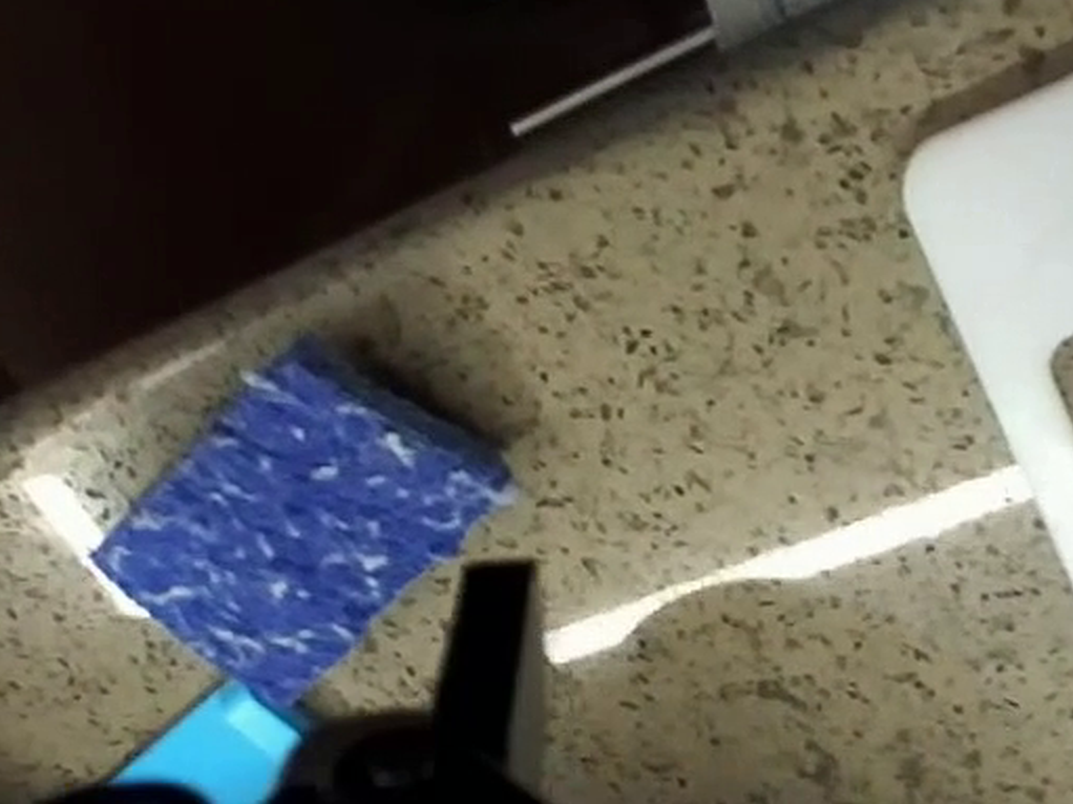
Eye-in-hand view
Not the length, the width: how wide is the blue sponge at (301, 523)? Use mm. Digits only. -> 68
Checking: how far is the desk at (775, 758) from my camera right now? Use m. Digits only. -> 0.448
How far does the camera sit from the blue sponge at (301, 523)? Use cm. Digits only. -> 39.6
